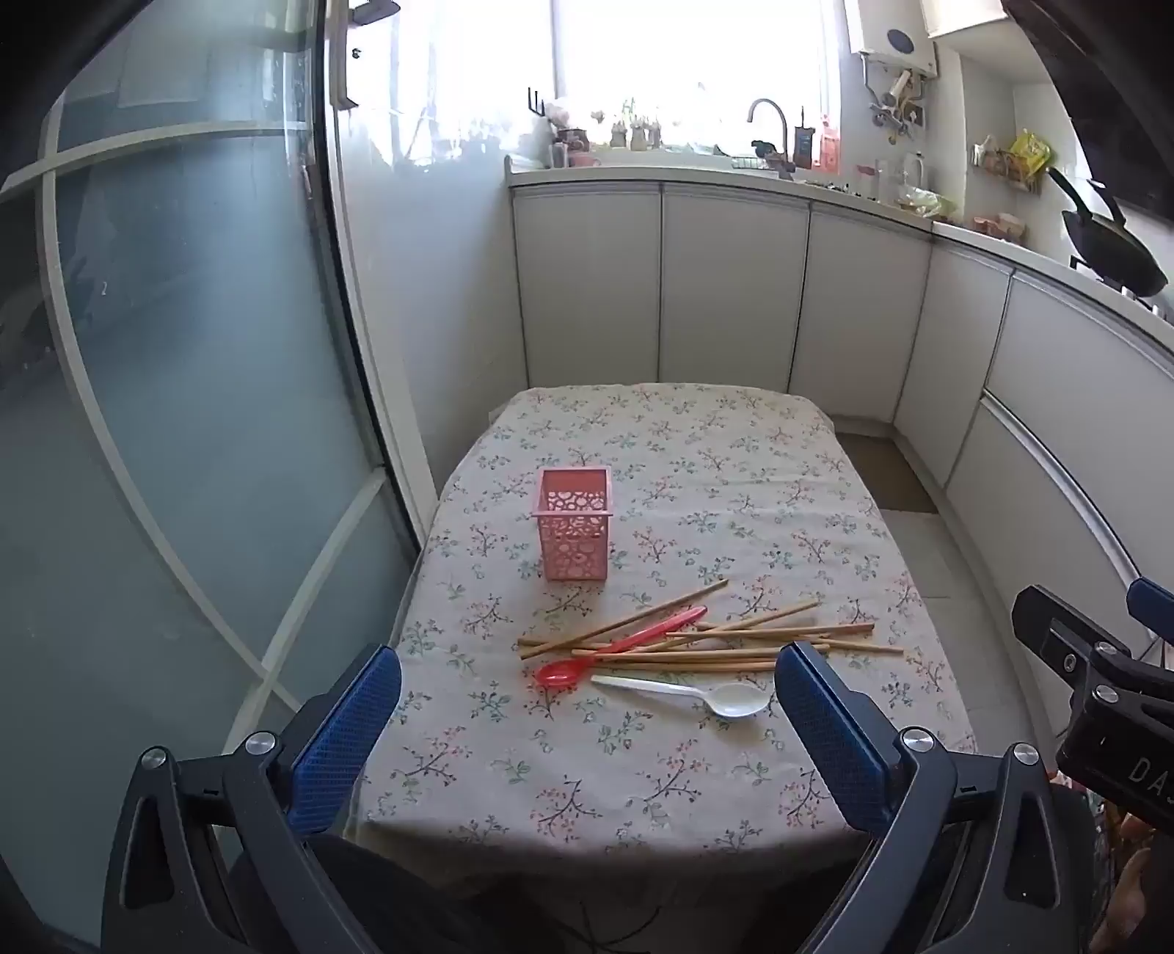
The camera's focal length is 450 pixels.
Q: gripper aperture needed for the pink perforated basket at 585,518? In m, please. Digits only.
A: 0.070
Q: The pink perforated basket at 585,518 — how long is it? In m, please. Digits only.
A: 0.122
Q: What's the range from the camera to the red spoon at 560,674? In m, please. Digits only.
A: 0.402
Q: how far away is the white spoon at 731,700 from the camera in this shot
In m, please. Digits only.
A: 0.374
